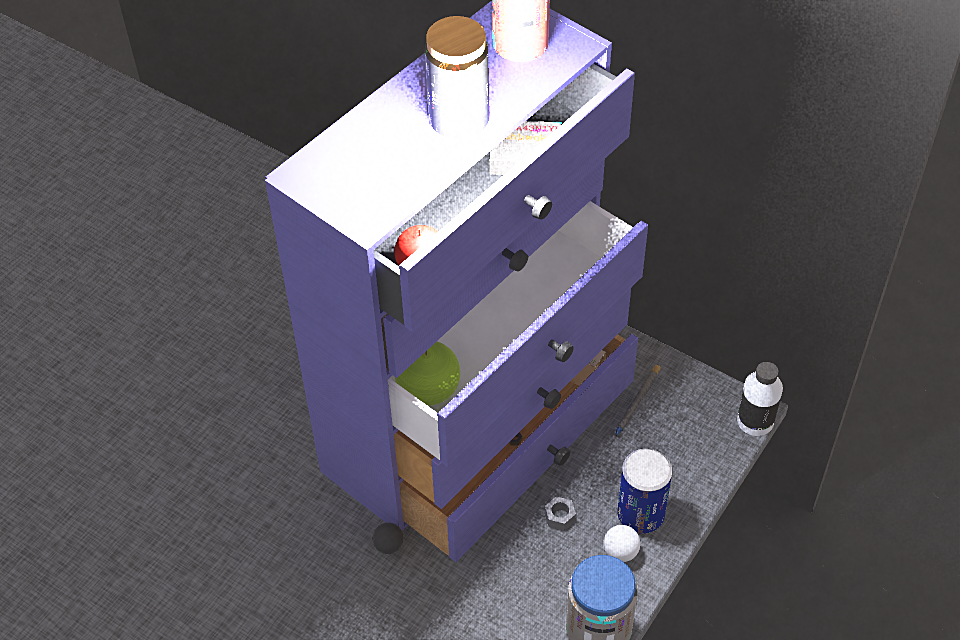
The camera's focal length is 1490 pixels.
Operator: How far from the camera would you say the surface at (42, 328) is?
Robot: ~7.5 ft
Operator: Work out how far the surface at (716, 182) is from the camera's viewpoint.
Robot: ~8.2 ft
Operator: How far does the nut @ (560, 505) lie from the point of view of this shot?
Robot: ~6.8 ft
Operator: Using depth, how far is the surface at (716, 182) from the nut @ (560, 505)?
Robot: ~2.3 ft
Operator: Which lies at a shorter distance from the camera: the ball @ (387, 538) or the surface at (656, 623)?
Robot: The ball @ (387, 538)
Operator: Who is nearer to the camera, the surface at (22, 463) or the surface at (356, 211)?
Robot: The surface at (356, 211)
Operator: distance from camera to the jar @ (601, 600)?
Robot: ~6.1 ft
Operator: How far is the ball @ (387, 538) from the surface at (656, 623)?
Robot: ~3.4 ft
